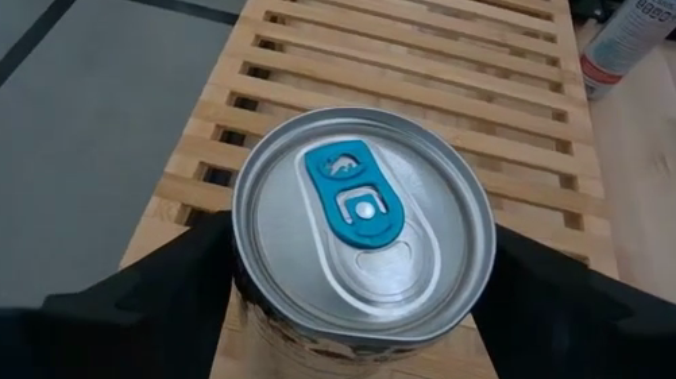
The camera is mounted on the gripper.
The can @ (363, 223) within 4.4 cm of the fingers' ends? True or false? True.
